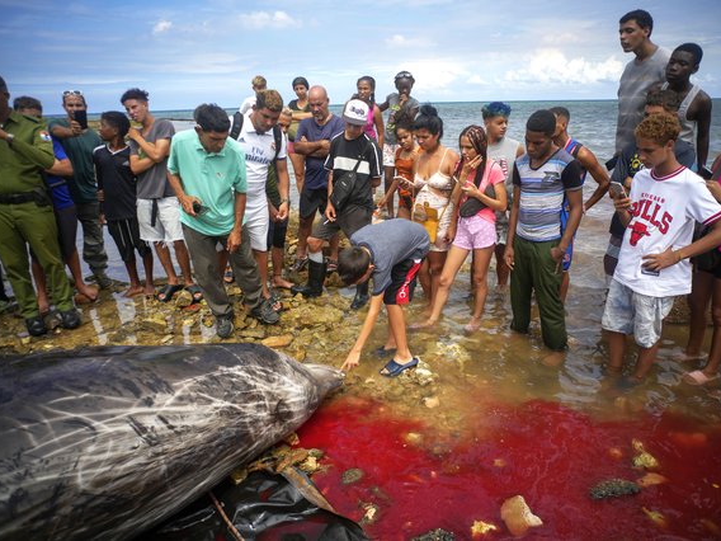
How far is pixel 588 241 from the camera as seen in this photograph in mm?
7723

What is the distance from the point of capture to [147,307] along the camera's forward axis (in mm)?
5619

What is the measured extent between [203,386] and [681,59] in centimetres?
487

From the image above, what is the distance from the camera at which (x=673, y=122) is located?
9.42ft

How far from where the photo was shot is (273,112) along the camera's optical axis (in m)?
4.77

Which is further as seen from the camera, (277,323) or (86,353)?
(277,323)

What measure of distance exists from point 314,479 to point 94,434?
1.34m

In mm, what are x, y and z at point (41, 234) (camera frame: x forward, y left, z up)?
(4859, 3376, 384)

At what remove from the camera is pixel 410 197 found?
5308mm

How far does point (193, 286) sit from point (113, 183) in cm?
151

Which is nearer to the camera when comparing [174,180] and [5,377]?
[5,377]

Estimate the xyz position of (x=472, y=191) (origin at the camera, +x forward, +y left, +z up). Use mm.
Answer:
(4072, -1038, 732)

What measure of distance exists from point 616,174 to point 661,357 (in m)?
1.81

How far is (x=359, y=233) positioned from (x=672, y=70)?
129 inches

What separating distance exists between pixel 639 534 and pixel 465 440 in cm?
115

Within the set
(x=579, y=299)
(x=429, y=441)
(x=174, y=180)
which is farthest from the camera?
(x=579, y=299)

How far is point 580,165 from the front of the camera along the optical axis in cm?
372

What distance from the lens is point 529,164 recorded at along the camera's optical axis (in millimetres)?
3787

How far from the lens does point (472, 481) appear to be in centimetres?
289

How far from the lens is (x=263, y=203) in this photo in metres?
5.14

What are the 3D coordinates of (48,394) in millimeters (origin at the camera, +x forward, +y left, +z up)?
(2564, 1740, -692)

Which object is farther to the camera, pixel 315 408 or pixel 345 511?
pixel 315 408

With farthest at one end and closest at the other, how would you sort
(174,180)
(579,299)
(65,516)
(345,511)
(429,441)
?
(579,299) > (174,180) > (429,441) > (345,511) > (65,516)
